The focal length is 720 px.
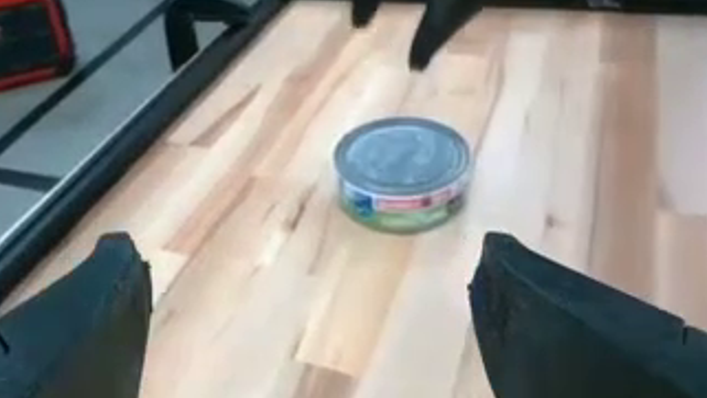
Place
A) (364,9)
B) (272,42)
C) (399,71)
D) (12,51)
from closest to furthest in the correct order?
1. (364,9)
2. (399,71)
3. (272,42)
4. (12,51)

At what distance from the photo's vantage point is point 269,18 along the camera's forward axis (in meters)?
0.74

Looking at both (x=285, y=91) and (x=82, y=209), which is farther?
(x=285, y=91)

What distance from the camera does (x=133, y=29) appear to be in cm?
283.8

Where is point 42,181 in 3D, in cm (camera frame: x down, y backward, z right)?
(-4.9, -200.9, -92.0)

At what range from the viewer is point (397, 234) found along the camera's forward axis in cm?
46.2

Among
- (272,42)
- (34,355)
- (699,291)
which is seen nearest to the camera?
(34,355)

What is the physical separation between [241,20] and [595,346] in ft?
2.15

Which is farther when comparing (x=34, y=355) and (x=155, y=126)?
(x=155, y=126)

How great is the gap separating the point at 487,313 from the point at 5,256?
0.41 m

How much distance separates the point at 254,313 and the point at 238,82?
0.943 ft

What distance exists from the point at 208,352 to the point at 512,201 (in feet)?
0.72

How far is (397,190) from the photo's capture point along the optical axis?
17.94 inches

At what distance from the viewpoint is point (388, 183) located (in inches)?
18.15

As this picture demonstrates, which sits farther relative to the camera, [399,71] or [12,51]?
[12,51]

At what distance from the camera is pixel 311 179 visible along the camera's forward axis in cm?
51.2

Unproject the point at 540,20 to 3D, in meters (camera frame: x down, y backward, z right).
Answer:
(-0.169, -0.695, 0.173)

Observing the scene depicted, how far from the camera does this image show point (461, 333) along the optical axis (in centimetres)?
39.6

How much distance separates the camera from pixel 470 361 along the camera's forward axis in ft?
1.25

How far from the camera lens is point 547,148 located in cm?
52.7

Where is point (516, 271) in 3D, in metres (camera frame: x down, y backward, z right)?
(0.009, -0.095, 0.020)

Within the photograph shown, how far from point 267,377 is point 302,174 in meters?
0.18

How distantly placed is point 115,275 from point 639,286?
380 mm
